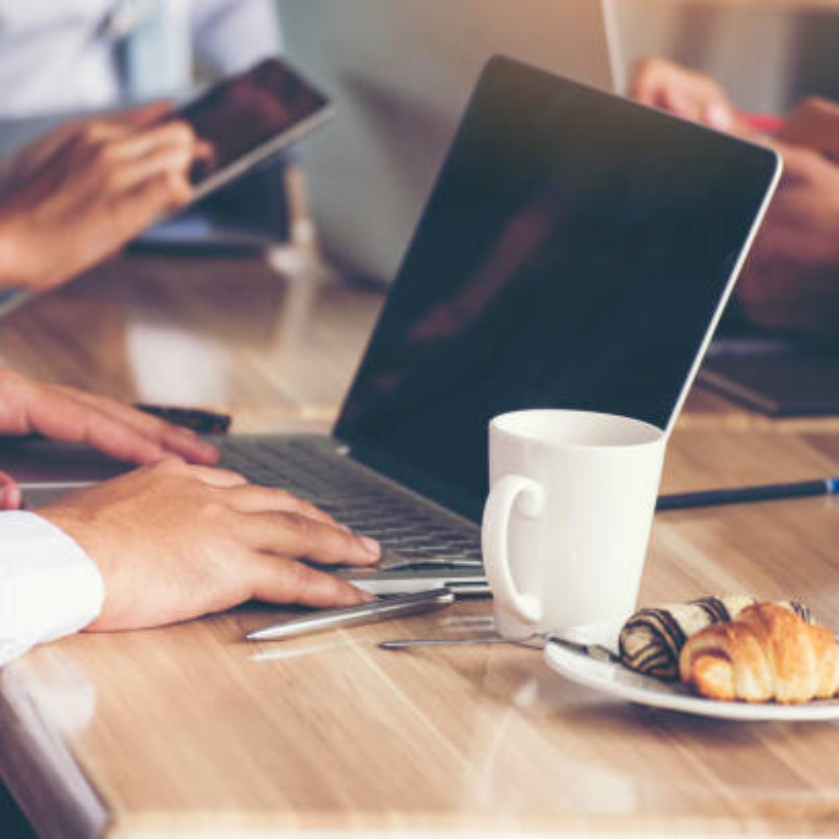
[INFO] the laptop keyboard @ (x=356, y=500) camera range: 49 inches
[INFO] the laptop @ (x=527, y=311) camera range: 51 inches
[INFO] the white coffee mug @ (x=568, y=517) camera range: 41 inches
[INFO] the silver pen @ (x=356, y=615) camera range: 42 inches
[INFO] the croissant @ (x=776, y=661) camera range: 38 inches
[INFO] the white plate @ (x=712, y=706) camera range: 38 inches
